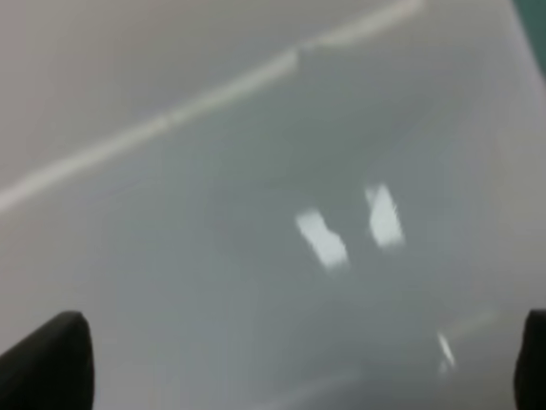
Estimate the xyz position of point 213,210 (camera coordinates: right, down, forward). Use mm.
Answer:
(-101, 9, 989)

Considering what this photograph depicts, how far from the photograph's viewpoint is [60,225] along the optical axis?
1029mm

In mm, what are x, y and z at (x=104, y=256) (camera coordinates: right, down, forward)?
(-298, 90, 1028)

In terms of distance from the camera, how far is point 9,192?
1.033 meters

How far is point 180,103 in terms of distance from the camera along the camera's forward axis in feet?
3.196

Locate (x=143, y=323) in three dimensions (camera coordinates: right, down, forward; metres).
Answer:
(-0.225, 0.206, 1.011)

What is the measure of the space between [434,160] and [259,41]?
1.120ft

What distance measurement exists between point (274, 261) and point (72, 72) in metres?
0.470

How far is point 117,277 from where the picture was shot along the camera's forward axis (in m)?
1.026

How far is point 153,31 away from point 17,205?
15.42 inches

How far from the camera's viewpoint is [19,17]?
0.991 m

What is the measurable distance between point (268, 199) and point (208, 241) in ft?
0.421

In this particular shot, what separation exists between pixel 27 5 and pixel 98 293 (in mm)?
509

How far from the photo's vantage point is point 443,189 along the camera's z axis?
36.74 inches

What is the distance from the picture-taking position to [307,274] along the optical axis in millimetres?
960

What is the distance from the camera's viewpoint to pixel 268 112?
956mm

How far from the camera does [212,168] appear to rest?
3.215 feet

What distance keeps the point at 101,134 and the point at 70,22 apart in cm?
19.2
